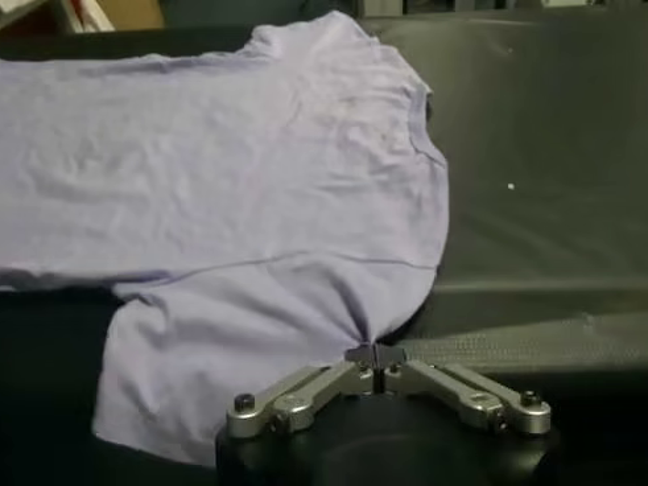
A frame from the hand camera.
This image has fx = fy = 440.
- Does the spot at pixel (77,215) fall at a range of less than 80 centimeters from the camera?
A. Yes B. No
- A.
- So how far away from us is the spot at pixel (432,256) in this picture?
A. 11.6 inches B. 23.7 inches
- A.
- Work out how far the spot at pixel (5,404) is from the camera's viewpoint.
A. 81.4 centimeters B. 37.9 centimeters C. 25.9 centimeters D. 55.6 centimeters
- C.
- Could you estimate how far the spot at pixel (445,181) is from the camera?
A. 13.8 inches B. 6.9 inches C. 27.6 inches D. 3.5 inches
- A.
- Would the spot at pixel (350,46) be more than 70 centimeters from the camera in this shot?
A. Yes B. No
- B.
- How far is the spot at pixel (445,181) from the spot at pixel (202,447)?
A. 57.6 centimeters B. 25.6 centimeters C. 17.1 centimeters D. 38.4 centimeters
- B.
